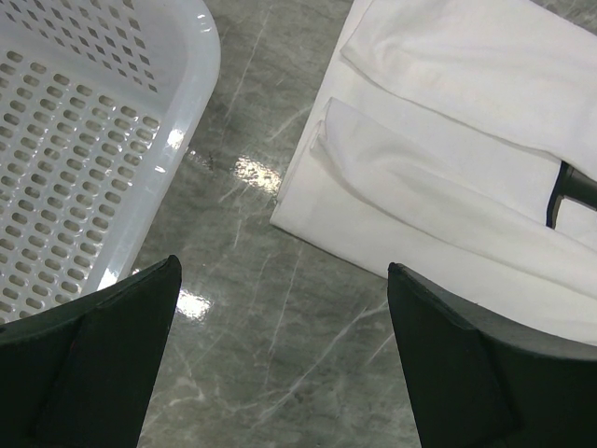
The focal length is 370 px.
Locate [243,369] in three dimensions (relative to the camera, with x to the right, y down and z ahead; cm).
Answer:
(-3.8, 10.3, 26.2)

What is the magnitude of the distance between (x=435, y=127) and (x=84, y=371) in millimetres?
268

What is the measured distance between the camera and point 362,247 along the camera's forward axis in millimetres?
270

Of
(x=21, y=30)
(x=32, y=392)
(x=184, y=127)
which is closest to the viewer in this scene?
(x=32, y=392)

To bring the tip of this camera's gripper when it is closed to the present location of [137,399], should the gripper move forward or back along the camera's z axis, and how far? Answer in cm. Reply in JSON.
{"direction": "back", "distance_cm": 3.7}

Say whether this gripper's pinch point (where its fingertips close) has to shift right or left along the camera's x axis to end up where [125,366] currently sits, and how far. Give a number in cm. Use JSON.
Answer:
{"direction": "left", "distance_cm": 4.3}

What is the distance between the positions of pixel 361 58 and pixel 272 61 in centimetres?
6.5

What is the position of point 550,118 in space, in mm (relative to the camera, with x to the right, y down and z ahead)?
(201, -86, 286)

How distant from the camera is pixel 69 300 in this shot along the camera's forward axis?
0.24m

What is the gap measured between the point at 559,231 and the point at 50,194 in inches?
14.63

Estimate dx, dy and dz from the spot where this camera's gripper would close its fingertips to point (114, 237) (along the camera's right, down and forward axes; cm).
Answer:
(-7.0, -1.3, 0.2)

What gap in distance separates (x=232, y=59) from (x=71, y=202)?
0.485ft

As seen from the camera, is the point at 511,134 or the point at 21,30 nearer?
the point at 21,30

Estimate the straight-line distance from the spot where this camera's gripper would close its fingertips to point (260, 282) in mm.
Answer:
117

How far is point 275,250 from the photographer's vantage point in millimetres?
263

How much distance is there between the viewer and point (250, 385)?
263 millimetres

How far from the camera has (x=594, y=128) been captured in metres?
0.29

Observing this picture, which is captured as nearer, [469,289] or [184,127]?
[184,127]

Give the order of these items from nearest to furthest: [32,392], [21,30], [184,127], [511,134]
[32,392]
[184,127]
[21,30]
[511,134]

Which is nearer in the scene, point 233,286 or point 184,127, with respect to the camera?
point 184,127

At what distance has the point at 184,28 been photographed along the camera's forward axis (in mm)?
153

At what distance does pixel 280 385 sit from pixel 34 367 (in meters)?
0.22

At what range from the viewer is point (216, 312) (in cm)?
26.0

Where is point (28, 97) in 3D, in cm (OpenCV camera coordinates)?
(-17.9, -8.6, 24.1)

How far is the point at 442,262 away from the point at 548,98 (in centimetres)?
15.7

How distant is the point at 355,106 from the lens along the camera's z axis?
26.7 centimetres

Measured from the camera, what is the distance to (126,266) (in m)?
0.15
